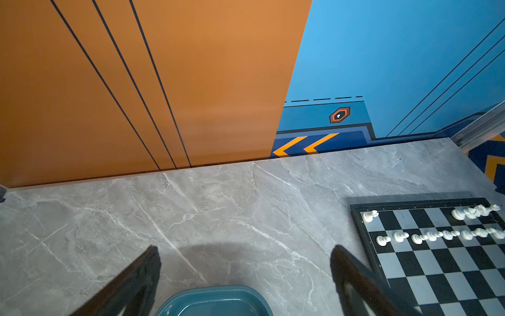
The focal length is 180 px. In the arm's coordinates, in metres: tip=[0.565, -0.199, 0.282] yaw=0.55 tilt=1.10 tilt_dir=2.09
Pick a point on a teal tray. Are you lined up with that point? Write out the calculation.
Teal tray: pixel (235, 300)
Going straight down, the gripper lands at: (233, 283)
Gap right in the picture ≈ 0.004 m
Gap up in the picture ≈ -0.021 m
Picture right, in the arm's axes = (cos(yaw), sin(yaw)) = (cos(0.55), sin(0.55)) = (0.853, 0.523)
Picture up, in the arm's axes = (-sin(yaw), cos(yaw)) = (-0.523, 0.853)
Move = gap right × picture right + gap up × picture up = 0.004 × (0.853, 0.523) + (-0.021) × (-0.523, 0.853) = (0.014, -0.016) m
Goal = tip + move = (0.565, -0.199) + (0.014, -0.016) = (0.579, -0.215) m
Distance to move = √(0.014² + (-0.016)²) = 0.021 m
Lined up (within 0.02 m)? 0.021 ≥ 0.02, so no
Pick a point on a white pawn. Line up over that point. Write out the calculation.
White pawn: pixel (383, 240)
Going straight down, the gripper lands at: (233, 283)
Gap right in the picture ≈ 0.273 m
Gap up in the picture ≈ 0.058 m
Picture right, in the arm's axes = (cos(yaw), sin(yaw)) = (cos(0.55), sin(0.55)) = (0.853, 0.523)
Picture up, in the arm's axes = (-sin(yaw), cos(yaw)) = (-0.523, 0.853)
Move = gap right × picture right + gap up × picture up = 0.273 × (0.853, 0.523) + 0.058 × (-0.523, 0.853) = (0.203, 0.192) m
Goal = tip + move = (0.565, -0.199) + (0.203, 0.192) = (0.768, -0.007) m
Distance to move = √(0.203² + 0.192²) = 0.279 m
Lined up before the move (within 0.02 m)? 0.279 ≥ 0.02, so no
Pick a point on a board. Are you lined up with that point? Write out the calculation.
Board: pixel (446, 275)
Going straight down, the gripper lands at: (233, 283)
Gap right in the picture ≈ 0.371 m
Gap up in the picture ≈ 0.008 m
Picture right, in the arm's axes = (cos(yaw), sin(yaw)) = (cos(0.55), sin(0.55)) = (0.853, 0.523)
Picture up, in the arm's axes = (-sin(yaw), cos(yaw)) = (-0.523, 0.853)
Move = gap right × picture right + gap up × picture up = 0.371 × (0.853, 0.523) + 0.008 × (-0.523, 0.853) = (0.312, 0.201) m
Goal = tip + move = (0.565, -0.199) + (0.312, 0.201) = (0.877, 0.002) m
Distance to move = √(0.312² + 0.201²) = 0.371 m
Lined up (within 0.02 m)? 0.371 ≥ 0.02, so no
